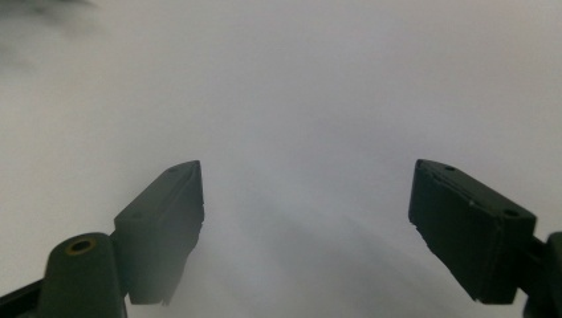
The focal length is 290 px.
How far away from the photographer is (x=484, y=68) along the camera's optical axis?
0.611 feet

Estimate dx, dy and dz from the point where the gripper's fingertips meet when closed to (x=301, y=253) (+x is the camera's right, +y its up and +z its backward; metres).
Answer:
(0.000, -0.035, -0.014)

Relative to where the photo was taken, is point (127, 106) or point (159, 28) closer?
point (127, 106)

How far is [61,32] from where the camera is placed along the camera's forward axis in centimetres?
24.1

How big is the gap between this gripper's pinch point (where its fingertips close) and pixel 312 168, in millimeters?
39

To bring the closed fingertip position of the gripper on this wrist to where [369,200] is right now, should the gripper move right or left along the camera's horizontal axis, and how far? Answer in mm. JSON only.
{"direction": "right", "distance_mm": 34}

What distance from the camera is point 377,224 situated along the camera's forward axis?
132 millimetres

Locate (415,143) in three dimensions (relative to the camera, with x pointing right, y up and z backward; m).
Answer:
(0.073, 0.008, -0.156)

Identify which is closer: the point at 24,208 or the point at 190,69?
the point at 24,208

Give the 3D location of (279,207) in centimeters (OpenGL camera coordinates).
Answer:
(-0.1, -2.4, -14.0)

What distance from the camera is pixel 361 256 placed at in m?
0.125

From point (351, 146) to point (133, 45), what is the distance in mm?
186

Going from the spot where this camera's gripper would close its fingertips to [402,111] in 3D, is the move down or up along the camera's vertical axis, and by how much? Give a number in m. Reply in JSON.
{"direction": "up", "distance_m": 0.034}

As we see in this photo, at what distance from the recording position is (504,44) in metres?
0.198

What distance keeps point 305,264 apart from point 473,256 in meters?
0.068

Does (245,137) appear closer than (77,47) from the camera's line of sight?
Yes

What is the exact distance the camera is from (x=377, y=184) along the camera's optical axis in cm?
14.3

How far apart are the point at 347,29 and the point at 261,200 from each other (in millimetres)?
154

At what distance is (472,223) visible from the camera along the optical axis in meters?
0.071

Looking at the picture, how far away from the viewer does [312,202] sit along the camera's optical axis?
5.52 inches

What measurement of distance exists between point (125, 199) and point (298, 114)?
105mm

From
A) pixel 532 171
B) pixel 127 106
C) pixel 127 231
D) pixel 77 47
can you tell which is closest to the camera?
pixel 127 231

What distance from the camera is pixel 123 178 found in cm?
15.5

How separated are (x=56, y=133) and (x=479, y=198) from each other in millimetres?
216

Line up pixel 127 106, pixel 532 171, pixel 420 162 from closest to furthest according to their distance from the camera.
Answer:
pixel 420 162
pixel 532 171
pixel 127 106

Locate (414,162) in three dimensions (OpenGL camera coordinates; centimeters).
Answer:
(7.0, -0.2, -15.0)

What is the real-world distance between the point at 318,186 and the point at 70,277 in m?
0.109
